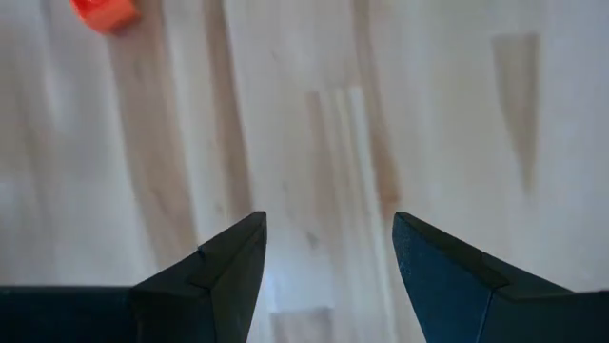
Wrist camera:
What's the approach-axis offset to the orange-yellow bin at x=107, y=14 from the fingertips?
Approximately 13.0 cm.
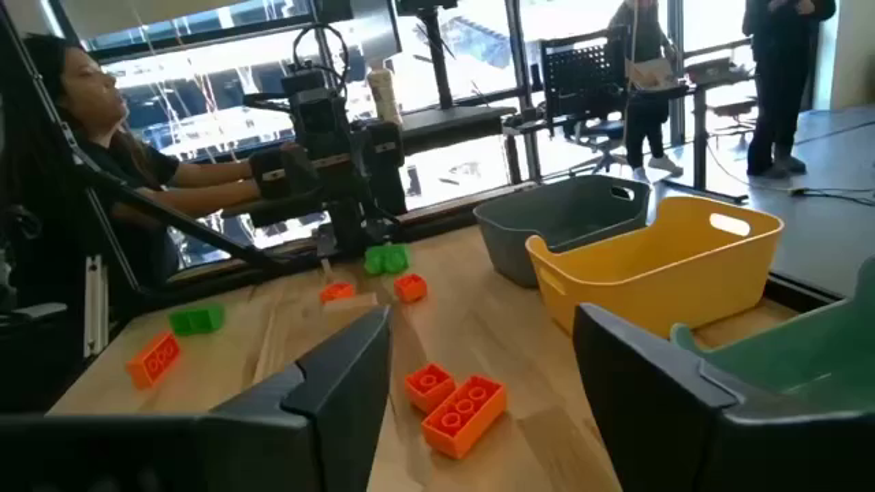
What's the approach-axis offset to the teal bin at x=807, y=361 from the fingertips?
Approximately 16.3 cm.
